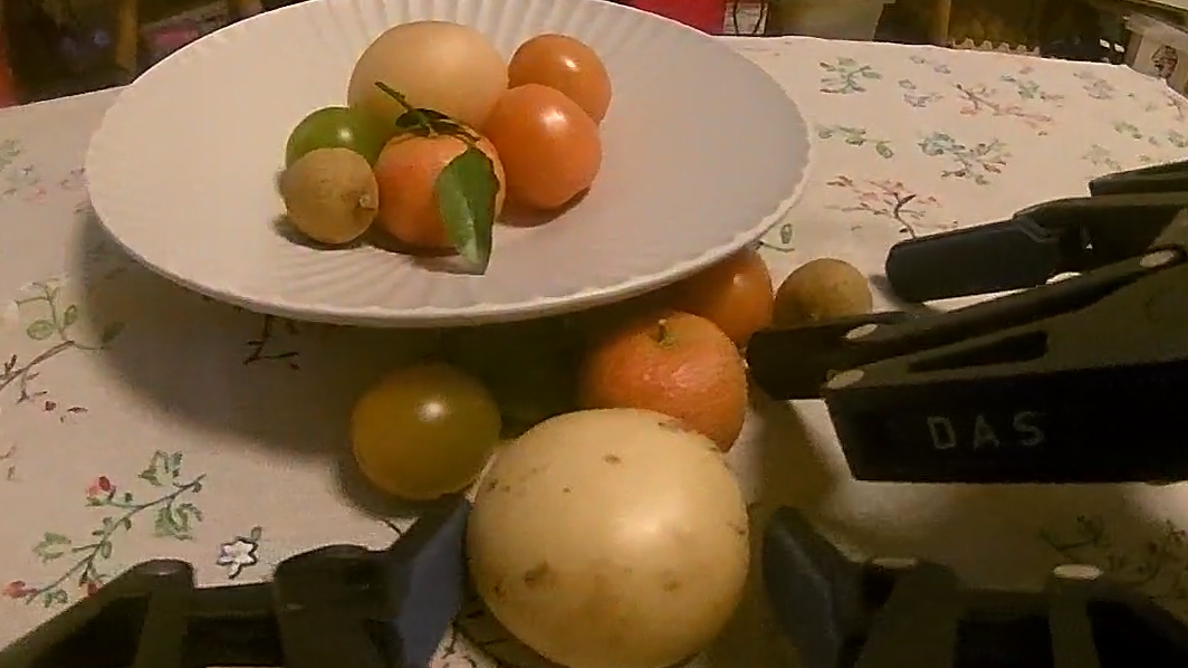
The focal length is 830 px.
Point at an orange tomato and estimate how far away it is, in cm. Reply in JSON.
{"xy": [547, 145], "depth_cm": 23.8}
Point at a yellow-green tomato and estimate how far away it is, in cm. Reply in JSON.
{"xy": [423, 428], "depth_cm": 16.3}
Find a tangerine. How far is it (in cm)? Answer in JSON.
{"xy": [672, 362], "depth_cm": 17.5}
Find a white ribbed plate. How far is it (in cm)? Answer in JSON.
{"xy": [702, 140], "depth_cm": 25.5}
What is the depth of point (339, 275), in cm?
19.3
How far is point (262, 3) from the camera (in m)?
1.04
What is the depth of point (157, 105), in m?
0.23
